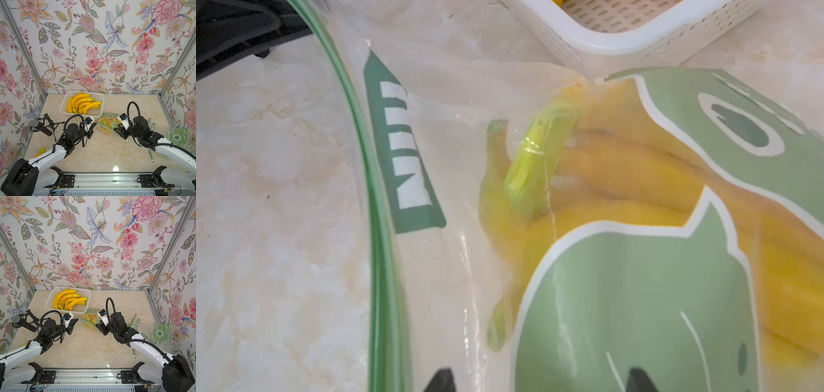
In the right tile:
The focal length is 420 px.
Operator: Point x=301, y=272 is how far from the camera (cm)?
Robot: 32.4
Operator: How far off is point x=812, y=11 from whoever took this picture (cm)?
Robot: 33.5
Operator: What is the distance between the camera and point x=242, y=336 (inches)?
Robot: 12.2
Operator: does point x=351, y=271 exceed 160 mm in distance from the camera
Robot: Yes
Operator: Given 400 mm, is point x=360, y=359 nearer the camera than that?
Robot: Yes
